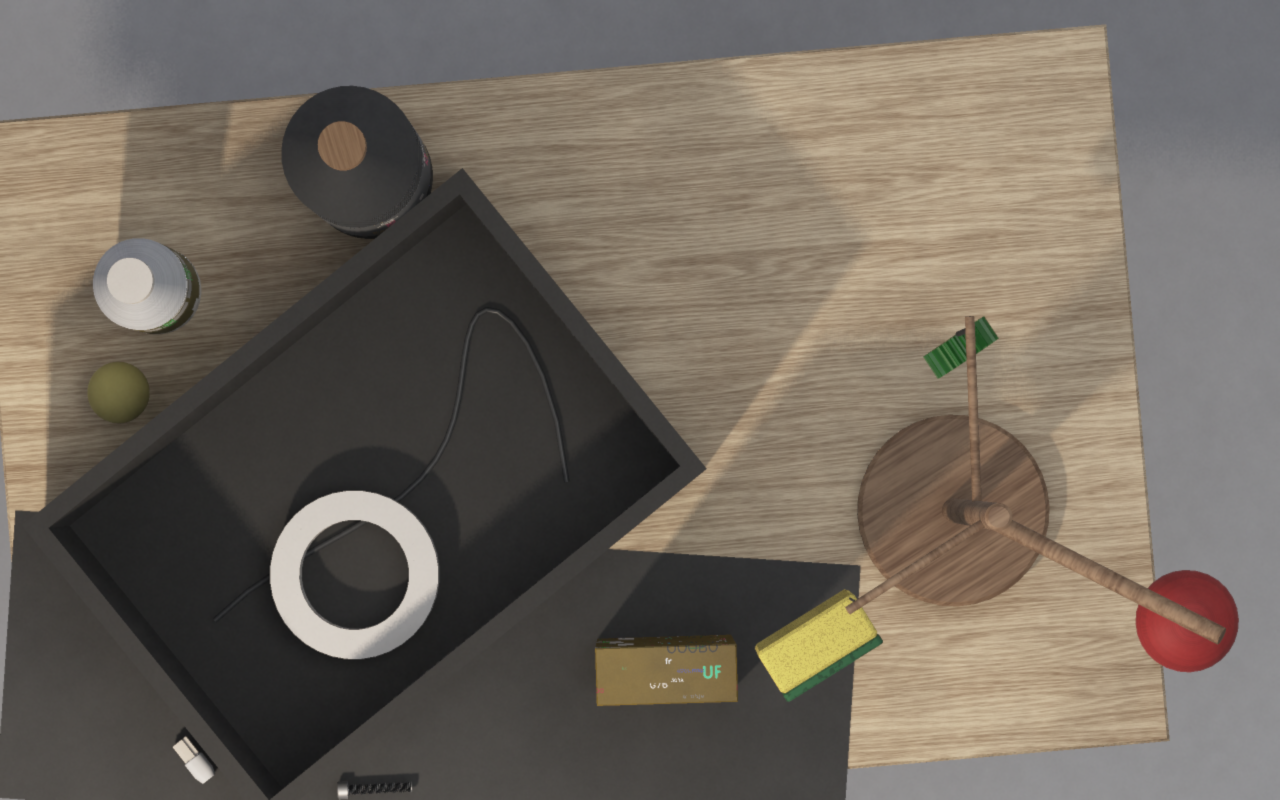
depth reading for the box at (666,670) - 3.0 m
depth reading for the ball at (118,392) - 3.2 m
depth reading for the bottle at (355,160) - 2.9 m
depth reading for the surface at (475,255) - 3.2 m
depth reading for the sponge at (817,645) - 3.0 m
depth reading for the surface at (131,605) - 3.2 m
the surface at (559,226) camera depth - 3.2 m
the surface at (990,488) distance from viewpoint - 3.2 m
